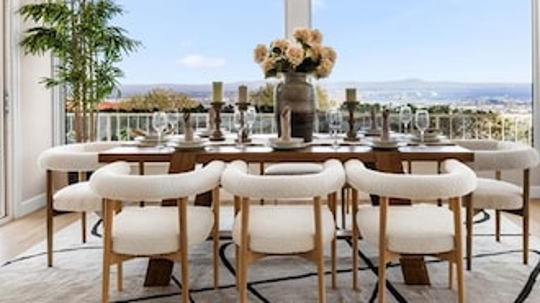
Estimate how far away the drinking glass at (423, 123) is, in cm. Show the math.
Endpoints: (422, 108), (422, 142)
True span: about 21.0 cm
Apparent span = 142 - 108 = 34 px
Focal length: about 490 px
Depth = focal length * true span / apparent span = 490 * 21.0 / 34 = 302.6 cm
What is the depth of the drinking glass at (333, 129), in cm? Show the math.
Endpoints: (334, 109), (335, 144)
True span: about 23.3 cm
Apparent span = sqrt((335 - 334)^2 + (144 - 109)^2) = 35 px
Depth = focal length * true span / apparent span = 490 * 23.3 / 35 = 326.2 cm
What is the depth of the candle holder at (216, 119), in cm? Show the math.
Endpoints: (216, 101), (216, 141)
True span: about 26.5 cm
Apparent span = 141 - 101 = 40 px
Depth = focal length * true span / apparent span = 490 * 26.5 / 40 = 324.6 cm
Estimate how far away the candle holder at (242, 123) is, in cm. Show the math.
Endpoints: (241, 103), (244, 144)
True span: about 26.5 cm
Apparent span = sqrt((244 - 241)^2 + (144 - 103)^2) = 41 px
Depth = focal length * true span / apparent span = 490 * 26.5 / 41 = 316.7 cm
